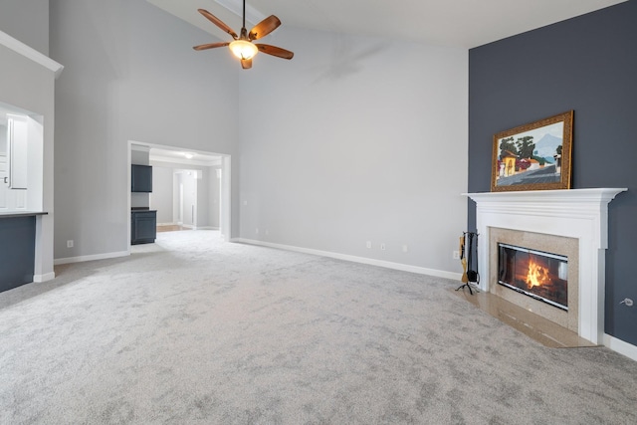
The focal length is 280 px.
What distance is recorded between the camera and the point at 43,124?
3.71m

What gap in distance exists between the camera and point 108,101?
5.25 m

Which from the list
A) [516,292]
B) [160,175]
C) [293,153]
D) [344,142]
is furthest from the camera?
[160,175]

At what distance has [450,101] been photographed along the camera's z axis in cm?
399

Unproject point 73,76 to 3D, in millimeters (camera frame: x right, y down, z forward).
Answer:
(-4230, -2351, 4844)

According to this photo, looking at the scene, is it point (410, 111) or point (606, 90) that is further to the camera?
point (410, 111)

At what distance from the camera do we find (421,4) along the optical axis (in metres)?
3.09

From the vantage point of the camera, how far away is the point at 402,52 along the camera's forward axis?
14.6 ft

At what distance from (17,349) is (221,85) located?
256 inches

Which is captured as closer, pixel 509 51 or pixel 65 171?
pixel 509 51

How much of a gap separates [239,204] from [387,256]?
14.5ft

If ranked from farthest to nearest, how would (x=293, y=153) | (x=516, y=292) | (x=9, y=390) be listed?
1. (x=293, y=153)
2. (x=516, y=292)
3. (x=9, y=390)

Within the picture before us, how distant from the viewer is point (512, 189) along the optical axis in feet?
10.3

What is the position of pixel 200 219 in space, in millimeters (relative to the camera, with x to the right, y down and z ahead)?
(-4566, 270, 10875)

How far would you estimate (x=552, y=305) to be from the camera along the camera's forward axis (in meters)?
2.71

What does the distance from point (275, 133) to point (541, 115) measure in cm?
508

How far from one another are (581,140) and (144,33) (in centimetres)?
726

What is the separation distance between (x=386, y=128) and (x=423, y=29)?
145 centimetres

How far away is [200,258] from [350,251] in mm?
2867

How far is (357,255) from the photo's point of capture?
17.0 ft

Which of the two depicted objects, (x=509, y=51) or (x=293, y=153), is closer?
(x=509, y=51)

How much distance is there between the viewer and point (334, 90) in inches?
213

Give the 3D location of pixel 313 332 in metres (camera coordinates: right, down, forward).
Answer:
(-0.05, 1.03, 2.41)
